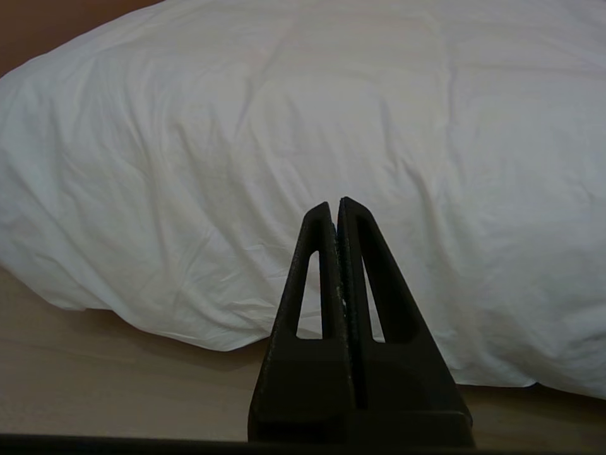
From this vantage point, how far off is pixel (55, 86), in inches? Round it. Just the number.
26
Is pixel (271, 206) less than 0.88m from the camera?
yes
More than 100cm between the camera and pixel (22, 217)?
no
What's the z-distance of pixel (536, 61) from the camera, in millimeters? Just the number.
701
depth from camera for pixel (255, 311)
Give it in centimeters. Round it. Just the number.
65
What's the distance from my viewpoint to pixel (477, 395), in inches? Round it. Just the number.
34
